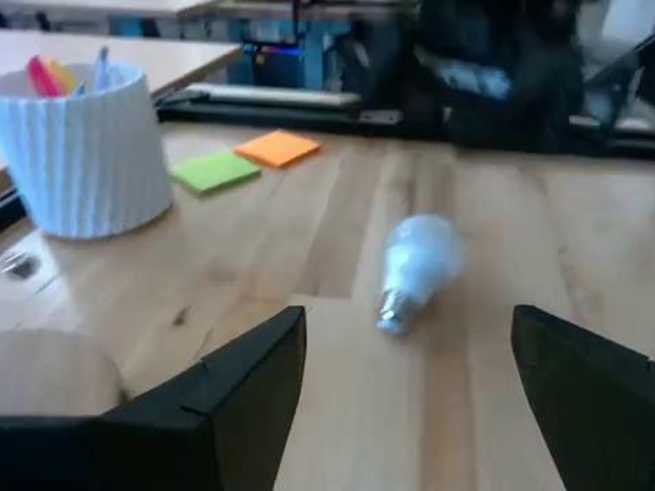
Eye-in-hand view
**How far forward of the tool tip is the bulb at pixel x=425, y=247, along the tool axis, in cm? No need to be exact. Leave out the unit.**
19

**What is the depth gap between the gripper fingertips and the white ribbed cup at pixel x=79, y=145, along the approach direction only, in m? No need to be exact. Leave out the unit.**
0.24

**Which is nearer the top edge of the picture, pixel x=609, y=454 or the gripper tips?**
the gripper tips

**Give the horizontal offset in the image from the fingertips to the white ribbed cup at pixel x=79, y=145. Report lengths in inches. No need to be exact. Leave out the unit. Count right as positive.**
-9

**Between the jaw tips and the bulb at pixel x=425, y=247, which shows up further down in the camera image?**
the jaw tips

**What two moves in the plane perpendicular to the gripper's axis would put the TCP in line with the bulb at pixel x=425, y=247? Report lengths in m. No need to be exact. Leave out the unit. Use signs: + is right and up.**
+0.02, -0.05

